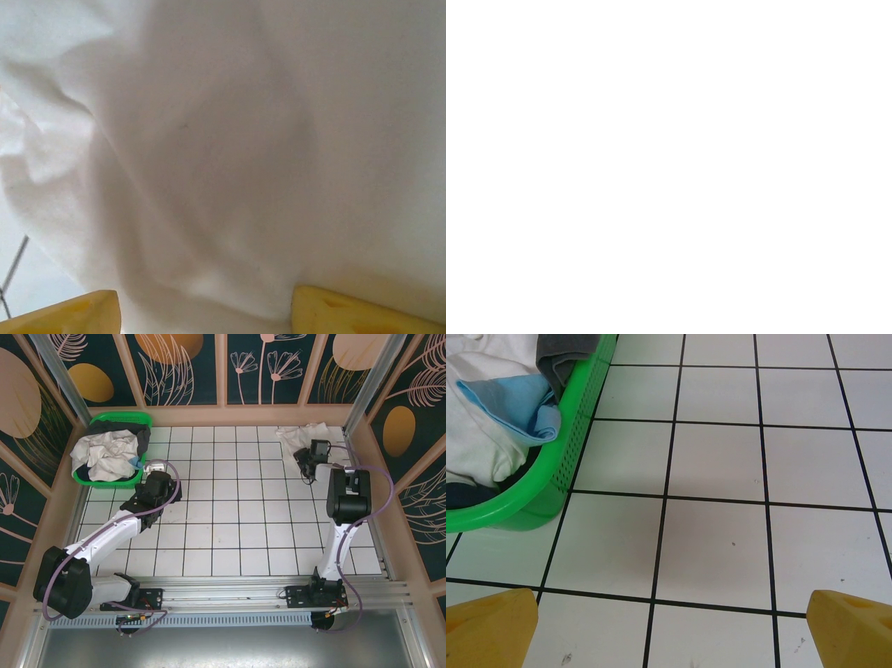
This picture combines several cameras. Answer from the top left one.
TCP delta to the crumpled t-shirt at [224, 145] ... right 0.3 in, up 1.3 in, forward 1.6 in
